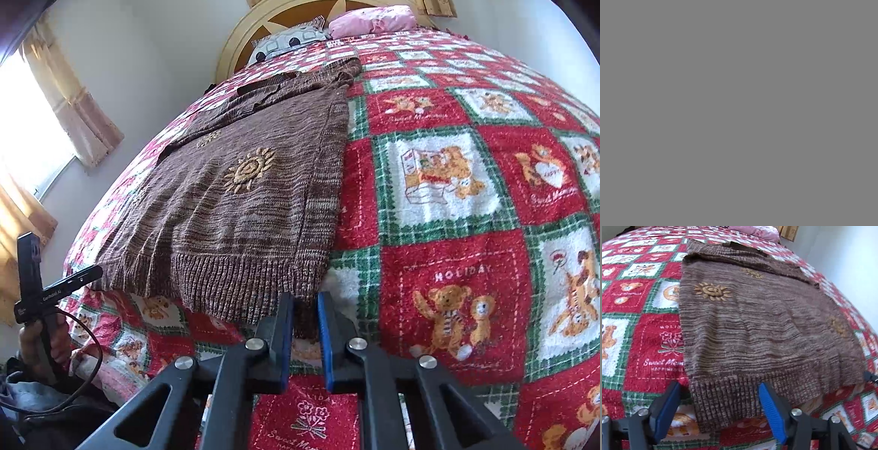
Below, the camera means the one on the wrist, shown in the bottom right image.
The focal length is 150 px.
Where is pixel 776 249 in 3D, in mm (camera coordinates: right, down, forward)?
(290, -645, 894)

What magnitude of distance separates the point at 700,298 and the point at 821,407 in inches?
10.40

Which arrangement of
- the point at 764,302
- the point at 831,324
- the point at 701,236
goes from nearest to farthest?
the point at 764,302
the point at 831,324
the point at 701,236

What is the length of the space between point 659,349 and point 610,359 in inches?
2.12

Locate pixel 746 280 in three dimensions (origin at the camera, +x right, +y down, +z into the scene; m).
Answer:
(0.015, -0.116, 0.277)

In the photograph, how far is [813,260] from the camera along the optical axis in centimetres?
188.2

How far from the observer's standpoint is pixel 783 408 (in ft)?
0.266

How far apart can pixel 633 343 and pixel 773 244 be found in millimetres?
1422

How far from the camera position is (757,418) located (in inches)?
5.31

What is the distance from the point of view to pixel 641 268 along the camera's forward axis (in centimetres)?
22.0

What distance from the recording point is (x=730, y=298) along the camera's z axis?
0.204 meters

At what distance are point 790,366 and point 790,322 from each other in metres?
0.076

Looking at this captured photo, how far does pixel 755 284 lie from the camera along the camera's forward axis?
10.91 inches

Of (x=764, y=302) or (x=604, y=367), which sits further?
(x=764, y=302)

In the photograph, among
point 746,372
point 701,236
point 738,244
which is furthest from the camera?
point 701,236

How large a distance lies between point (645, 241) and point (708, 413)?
0.621 m

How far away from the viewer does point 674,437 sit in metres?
0.112

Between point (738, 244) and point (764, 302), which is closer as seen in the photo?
point (764, 302)

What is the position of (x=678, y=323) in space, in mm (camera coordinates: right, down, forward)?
(-68, -17, 151)

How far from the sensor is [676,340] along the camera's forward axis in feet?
0.441

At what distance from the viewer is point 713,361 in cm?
12.6

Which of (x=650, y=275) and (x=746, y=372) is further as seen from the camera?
(x=650, y=275)

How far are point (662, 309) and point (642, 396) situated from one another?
0.108m
